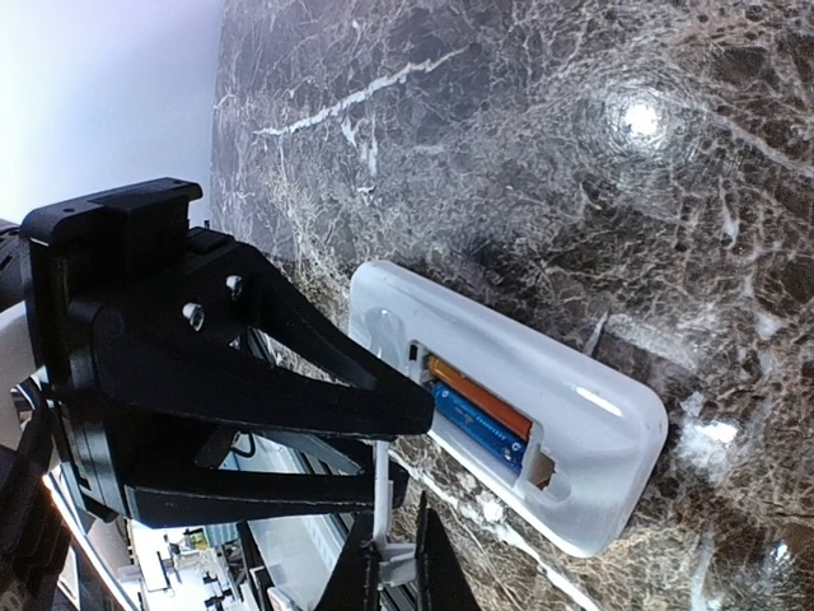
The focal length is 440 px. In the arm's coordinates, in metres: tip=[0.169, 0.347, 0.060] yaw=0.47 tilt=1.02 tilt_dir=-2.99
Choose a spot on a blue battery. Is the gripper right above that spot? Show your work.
Blue battery: at (482, 432)
Spot straight below the gripper: (492, 486)
Offset right in the picture ≈ -0.008 m
Offset up in the picture ≈ 0.014 m
Picture right, in the arm's axes = (cos(yaw), sin(yaw)) = (cos(0.47), sin(0.47)) = (0.892, 0.453)
Picture up, in the arm's axes = (-sin(yaw), cos(yaw)) = (-0.453, 0.892)
Move = offset right * picture right + offset up * picture up = -0.008 * (0.892, 0.453) + 0.014 * (-0.453, 0.892) = (-0.013, 0.009) m
Target = tip + move = (0.169, 0.347) + (-0.013, 0.009) = (0.156, 0.356) m
Length of the move = sqrt((-0.013)^2 + 0.009^2) = 0.016 m
Lined up (within 0.02 m)? 0.016 < 0.02, so yes
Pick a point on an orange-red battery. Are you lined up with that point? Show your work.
Orange-red battery: at (477, 399)
Spot straight below the gripper: (492, 486)
Offset right in the picture ≈ -0.010 m
Offset up in the picture ≈ 0.023 m
Picture right, in the arm's axes = (cos(yaw), sin(yaw)) = (cos(0.47), sin(0.47)) = (0.892, 0.453)
Picture up, in the arm's axes = (-sin(yaw), cos(yaw)) = (-0.453, 0.892)
Move = offset right * picture right + offset up * picture up = -0.010 * (0.892, 0.453) + 0.023 * (-0.453, 0.892) = (-0.019, 0.016) m
Target = tip + move = (0.169, 0.347) + (-0.019, 0.016) = (0.150, 0.363) m
Length of the move = sqrt((-0.019)^2 + 0.016^2) = 0.025 m
Lined up (within 0.02 m)? 0.025 >= 0.02, so no
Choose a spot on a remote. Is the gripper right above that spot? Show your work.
Remote: at (598, 446)
Spot straight below the gripper: (492, 486)
Offset right in the picture ≈ 0.029 m
Offset up in the picture ≈ 0.024 m
Picture right, in the arm's axes = (cos(yaw), sin(yaw)) = (cos(0.47), sin(0.47)) = (0.892, 0.453)
Picture up, in the arm's axes = (-sin(yaw), cos(yaw)) = (-0.453, 0.892)
Move = offset right * picture right + offset up * picture up = 0.029 * (0.892, 0.453) + 0.024 * (-0.453, 0.892) = (0.015, 0.035) m
Target = tip + move = (0.169, 0.347) + (0.015, 0.035) = (0.184, 0.382) m
Length of the move = sqrt(0.015^2 + 0.035^2) = 0.038 m
Lined up (within 0.02 m)? 0.038 >= 0.02, so no
